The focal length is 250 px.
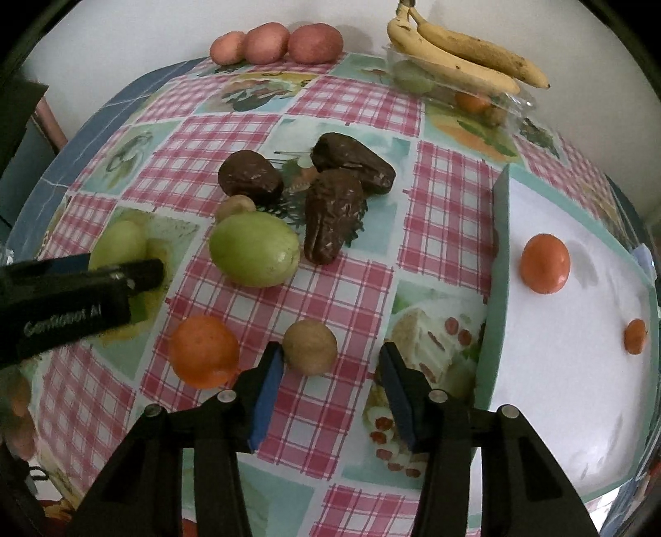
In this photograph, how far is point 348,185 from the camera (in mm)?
129

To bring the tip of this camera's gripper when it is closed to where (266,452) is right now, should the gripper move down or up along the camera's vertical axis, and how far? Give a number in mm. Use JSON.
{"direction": "down", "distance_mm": 49}

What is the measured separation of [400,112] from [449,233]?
0.14m

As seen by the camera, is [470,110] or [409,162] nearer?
[409,162]

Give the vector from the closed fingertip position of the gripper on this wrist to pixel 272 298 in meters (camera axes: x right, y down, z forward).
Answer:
(-0.032, -0.028, 0.007)

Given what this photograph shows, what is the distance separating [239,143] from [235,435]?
211 millimetres

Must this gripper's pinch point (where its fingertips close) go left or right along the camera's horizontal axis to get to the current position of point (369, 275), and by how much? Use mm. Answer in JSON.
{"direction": "right", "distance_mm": 22}

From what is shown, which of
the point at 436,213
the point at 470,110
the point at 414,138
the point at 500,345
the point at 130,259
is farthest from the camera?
the point at 470,110

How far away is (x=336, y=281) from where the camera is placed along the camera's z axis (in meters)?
0.14

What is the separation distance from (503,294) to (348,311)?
85 millimetres

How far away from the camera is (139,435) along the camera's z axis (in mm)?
51

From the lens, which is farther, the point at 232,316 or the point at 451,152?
the point at 451,152

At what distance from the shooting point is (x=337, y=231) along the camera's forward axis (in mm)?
130

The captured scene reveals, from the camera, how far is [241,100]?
0.21 m

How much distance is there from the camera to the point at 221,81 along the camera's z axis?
24.2cm

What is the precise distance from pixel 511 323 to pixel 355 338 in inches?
3.87

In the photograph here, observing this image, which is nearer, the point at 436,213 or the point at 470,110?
the point at 436,213

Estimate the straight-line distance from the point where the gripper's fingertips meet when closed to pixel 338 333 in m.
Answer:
0.01

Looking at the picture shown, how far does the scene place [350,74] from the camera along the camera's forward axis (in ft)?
0.79

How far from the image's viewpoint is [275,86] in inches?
8.75

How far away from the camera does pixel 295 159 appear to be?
0.574 ft

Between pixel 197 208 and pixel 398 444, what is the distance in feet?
0.64

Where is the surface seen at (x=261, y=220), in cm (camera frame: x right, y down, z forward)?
(-3.3, -3.1, 11.6)

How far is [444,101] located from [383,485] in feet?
1.17

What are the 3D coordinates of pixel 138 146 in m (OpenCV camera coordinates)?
(-0.220, -0.159, 0.198)

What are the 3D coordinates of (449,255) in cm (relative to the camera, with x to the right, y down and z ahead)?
(7.5, -1.8, 14.6)

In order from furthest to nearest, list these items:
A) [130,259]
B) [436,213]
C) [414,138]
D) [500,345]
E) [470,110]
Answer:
[470,110]
[414,138]
[436,213]
[130,259]
[500,345]
